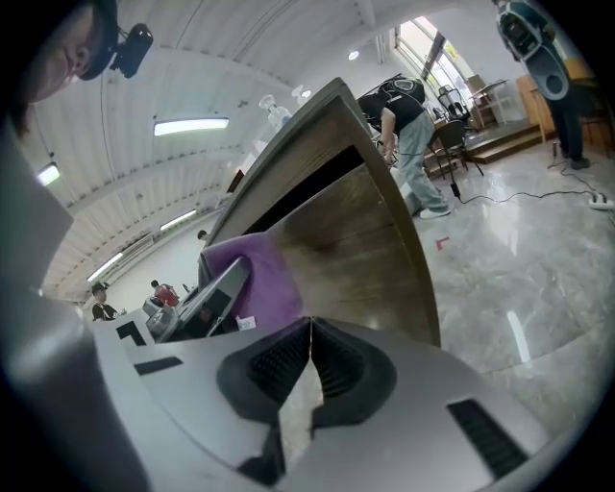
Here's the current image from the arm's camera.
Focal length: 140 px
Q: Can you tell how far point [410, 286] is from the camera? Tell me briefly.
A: Around 19.5 centimeters.
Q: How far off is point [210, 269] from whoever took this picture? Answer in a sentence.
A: Point [210, 269] sits about 14.9 centimeters away.
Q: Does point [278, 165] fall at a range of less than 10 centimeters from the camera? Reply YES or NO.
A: NO
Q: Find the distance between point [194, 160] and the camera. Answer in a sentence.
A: Its depth is about 224.4 centimeters.
